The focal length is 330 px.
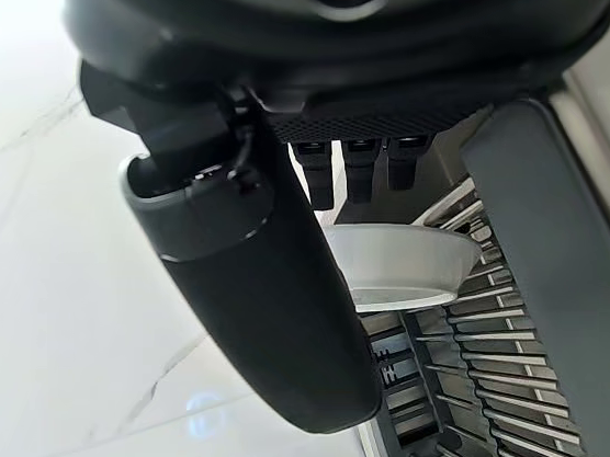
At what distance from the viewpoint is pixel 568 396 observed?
0.310 ft

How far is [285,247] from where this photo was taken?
0.065 metres

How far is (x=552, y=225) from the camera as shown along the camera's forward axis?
0.297 feet

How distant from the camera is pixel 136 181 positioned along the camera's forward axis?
0.059 m

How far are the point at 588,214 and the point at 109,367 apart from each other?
576mm

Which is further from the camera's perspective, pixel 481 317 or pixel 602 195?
pixel 481 317

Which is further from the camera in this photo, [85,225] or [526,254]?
[85,225]

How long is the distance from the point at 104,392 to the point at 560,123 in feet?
1.923

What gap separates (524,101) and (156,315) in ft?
1.760

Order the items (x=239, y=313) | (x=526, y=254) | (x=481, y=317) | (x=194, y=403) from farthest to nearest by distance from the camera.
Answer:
(x=194, y=403)
(x=481, y=317)
(x=526, y=254)
(x=239, y=313)

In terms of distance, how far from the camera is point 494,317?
24.6 centimetres

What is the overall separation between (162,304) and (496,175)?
1.690 ft

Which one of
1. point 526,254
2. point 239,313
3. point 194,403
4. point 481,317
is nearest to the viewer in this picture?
point 239,313

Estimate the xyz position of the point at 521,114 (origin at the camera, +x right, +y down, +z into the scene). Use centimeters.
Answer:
(6.1, -3.2, 9.2)

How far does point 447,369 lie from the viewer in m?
0.324

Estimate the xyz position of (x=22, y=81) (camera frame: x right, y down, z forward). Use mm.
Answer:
(-510, -265, 613)

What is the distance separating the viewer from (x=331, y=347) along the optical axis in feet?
0.247

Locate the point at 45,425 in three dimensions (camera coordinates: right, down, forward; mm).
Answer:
(-356, 271, 455)

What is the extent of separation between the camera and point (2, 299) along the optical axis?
503 mm

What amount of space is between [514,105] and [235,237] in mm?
88

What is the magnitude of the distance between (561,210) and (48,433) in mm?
625

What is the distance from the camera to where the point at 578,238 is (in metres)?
0.084

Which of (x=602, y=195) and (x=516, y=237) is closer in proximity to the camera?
(x=602, y=195)
